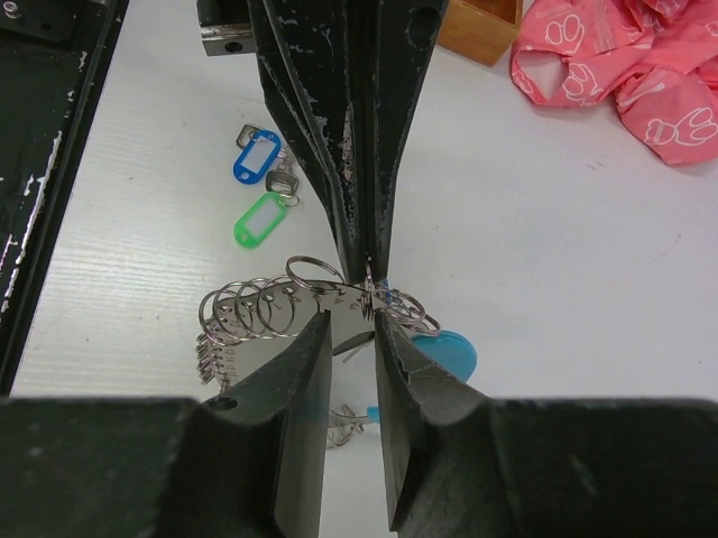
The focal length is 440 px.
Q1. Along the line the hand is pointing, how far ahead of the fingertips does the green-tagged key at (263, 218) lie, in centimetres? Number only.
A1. 14.6

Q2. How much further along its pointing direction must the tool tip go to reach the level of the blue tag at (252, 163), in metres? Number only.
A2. 0.188

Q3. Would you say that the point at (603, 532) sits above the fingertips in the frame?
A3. no

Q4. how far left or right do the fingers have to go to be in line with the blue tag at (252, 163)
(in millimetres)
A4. left 77

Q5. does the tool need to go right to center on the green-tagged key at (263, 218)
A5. no

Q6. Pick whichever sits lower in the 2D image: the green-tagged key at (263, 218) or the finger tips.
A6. the finger tips

